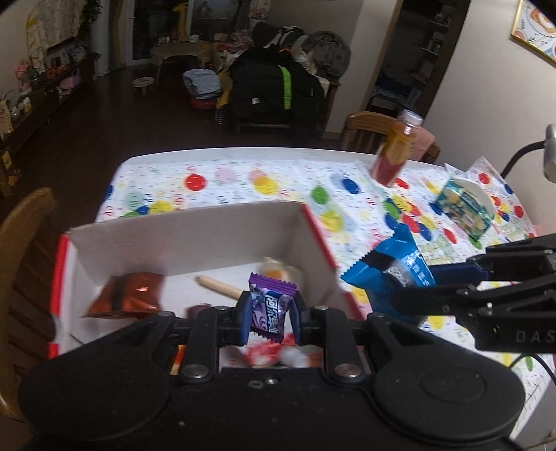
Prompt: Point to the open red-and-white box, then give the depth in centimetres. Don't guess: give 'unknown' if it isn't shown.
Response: (194,235), 28.6 centimetres

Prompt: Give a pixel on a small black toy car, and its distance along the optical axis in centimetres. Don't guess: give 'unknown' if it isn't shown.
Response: unknown

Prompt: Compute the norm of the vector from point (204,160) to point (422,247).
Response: They're about 47.3 centimetres apart.

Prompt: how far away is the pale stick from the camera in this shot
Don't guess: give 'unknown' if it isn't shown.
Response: Depth: 31.8 centimetres.

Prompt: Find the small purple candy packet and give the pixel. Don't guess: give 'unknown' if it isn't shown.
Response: (270,309)

